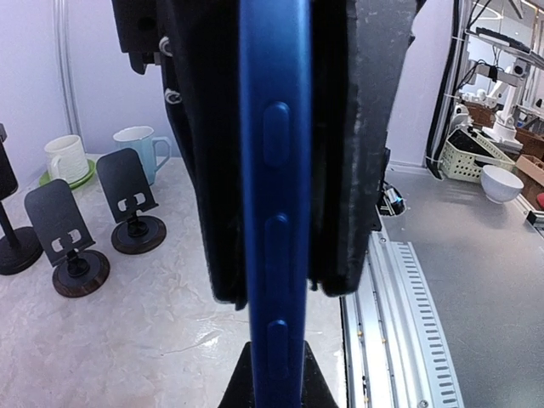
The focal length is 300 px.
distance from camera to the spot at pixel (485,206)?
Approximately 58.7 centimeters.

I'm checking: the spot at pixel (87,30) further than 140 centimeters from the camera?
No

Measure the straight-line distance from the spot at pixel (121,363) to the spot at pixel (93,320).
7.4 centimeters or so.

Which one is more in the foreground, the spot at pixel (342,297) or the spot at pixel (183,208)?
The spot at pixel (342,297), it seems.

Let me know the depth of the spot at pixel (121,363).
Close to 26.8 centimeters.

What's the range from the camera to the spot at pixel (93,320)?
Roughly 30.8 centimeters.

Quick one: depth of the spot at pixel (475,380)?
Approximately 25.5 centimeters.

